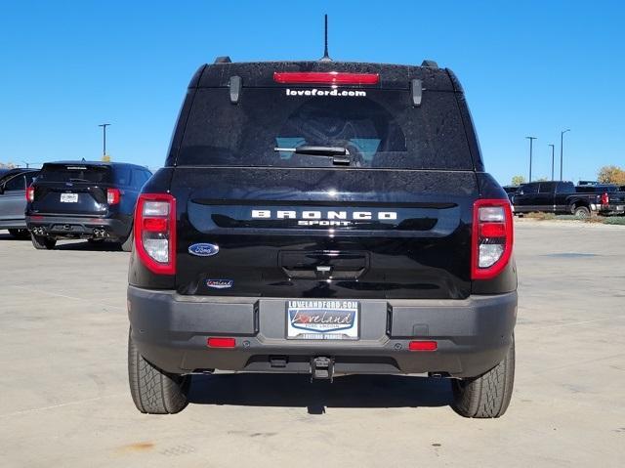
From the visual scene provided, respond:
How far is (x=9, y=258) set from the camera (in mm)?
15164

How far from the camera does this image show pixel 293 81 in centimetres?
424

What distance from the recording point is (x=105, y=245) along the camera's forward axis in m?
19.0

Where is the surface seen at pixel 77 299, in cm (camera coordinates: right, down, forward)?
(-273, 76, 954)

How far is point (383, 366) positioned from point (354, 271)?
1.65ft

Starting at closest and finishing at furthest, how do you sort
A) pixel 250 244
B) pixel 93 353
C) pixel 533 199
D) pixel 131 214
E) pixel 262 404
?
pixel 250 244
pixel 262 404
pixel 93 353
pixel 131 214
pixel 533 199

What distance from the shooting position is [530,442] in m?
4.32

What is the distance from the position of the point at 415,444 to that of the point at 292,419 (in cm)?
76

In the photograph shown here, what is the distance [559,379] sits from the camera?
5801mm

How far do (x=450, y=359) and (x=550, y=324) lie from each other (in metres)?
4.51

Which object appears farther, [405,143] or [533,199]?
[533,199]

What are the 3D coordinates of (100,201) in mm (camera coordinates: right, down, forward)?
(-3992, -606, 15422)

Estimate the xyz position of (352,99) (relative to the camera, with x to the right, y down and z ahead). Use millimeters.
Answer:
(204, -697, 4242)

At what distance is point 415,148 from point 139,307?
62.3 inches

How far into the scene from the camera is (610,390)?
217 inches

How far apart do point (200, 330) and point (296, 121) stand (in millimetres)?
1170

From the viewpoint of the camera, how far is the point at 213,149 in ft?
13.4

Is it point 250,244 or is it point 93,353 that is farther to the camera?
point 93,353

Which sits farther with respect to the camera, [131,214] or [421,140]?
[131,214]

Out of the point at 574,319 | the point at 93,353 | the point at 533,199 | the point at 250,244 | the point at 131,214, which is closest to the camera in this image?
the point at 250,244

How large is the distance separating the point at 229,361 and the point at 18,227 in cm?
1641

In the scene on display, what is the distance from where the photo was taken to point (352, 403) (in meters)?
5.05

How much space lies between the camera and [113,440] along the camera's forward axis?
4273 mm
